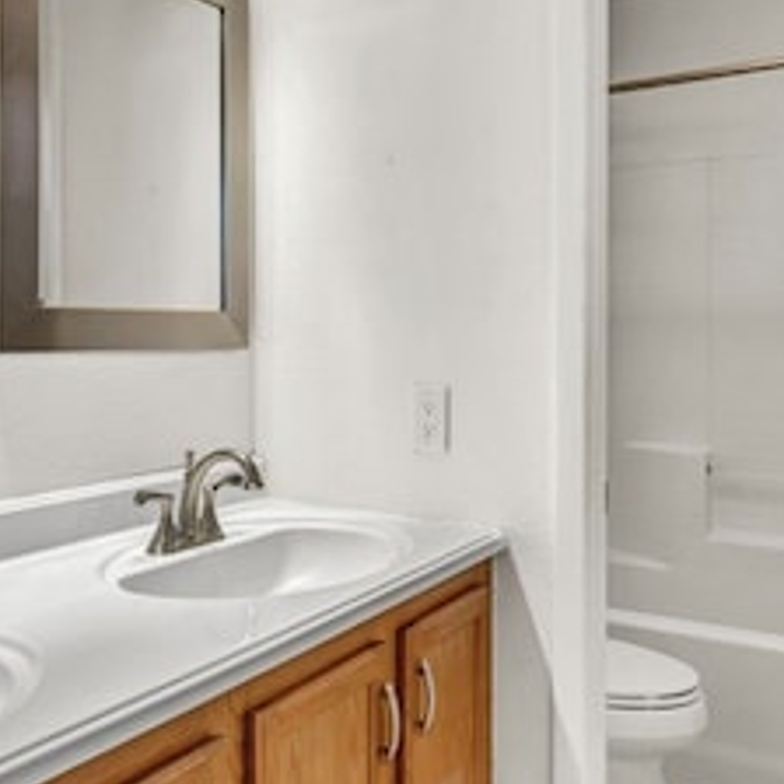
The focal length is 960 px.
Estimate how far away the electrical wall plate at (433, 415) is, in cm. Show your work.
Edges: (433, 384), (433, 454)
Real size ≈ 12.7 cm
Apparent size = 454 − 384 = 70 px
Depth = focal length × real size ÷ apparent size = 960 × 12.7 ÷ 70 = 174.2 cm
